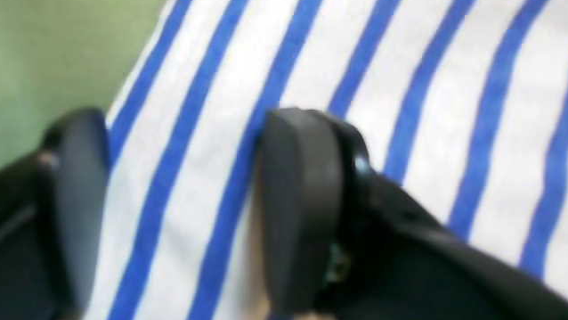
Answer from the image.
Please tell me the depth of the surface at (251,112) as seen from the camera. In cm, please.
12.2
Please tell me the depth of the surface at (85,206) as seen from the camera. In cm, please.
9.4
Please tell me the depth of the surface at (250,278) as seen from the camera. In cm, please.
11.3
